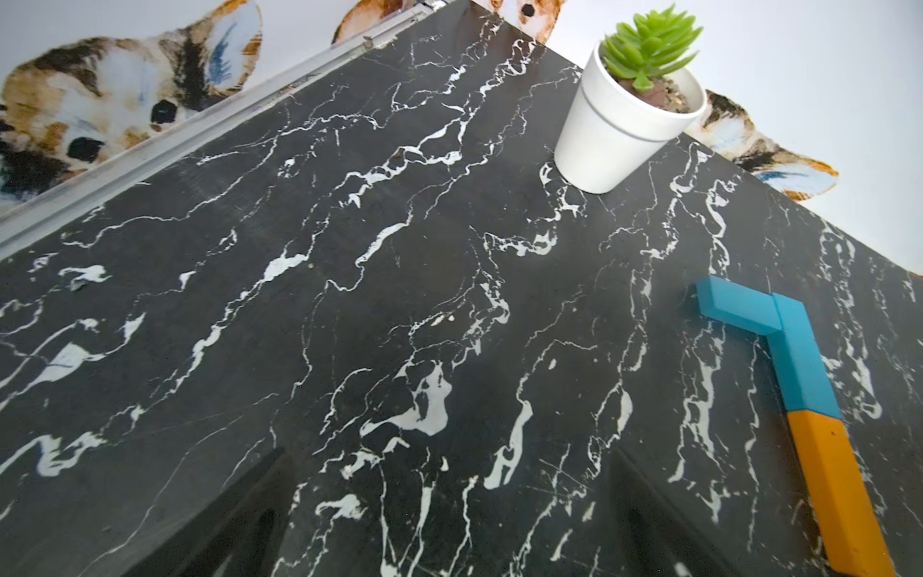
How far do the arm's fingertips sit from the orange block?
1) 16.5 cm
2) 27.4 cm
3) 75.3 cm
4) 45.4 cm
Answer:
2) 27.4 cm
